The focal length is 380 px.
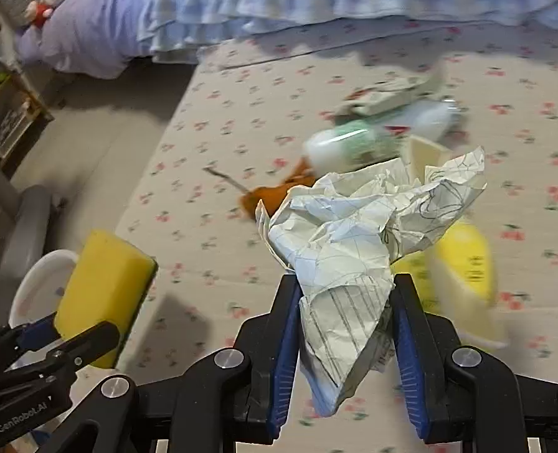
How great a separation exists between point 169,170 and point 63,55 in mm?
1104

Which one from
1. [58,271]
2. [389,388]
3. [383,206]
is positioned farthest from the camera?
[58,271]

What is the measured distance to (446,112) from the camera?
9.64 inches

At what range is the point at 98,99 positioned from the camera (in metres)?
1.350

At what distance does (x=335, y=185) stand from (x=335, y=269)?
0.039m

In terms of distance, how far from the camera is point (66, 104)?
1.523m

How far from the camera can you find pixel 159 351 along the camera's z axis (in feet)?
0.964

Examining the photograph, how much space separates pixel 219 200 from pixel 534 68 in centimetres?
30.3

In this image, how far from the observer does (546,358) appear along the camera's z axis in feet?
0.566

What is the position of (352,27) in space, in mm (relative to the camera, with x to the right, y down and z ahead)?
(72, -209, 358)

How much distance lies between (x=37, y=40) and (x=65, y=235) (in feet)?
2.595

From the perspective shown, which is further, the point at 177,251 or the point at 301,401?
the point at 177,251

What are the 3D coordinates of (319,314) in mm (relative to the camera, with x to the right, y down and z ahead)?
(11, 25, 106)

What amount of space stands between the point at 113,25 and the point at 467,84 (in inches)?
32.86

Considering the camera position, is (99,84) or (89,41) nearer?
(89,41)

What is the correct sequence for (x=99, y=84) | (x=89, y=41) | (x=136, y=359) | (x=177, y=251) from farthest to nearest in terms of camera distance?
(x=99, y=84) → (x=89, y=41) → (x=177, y=251) → (x=136, y=359)

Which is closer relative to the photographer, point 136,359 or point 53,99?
point 136,359

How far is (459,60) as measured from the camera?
11.64 inches

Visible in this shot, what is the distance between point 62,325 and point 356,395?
0.685ft

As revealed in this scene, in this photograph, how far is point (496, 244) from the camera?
0.711 feet

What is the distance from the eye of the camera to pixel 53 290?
47.3 cm

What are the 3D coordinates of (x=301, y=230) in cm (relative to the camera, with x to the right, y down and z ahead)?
(0.8, 0.1, 13.2)

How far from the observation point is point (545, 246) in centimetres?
19.9
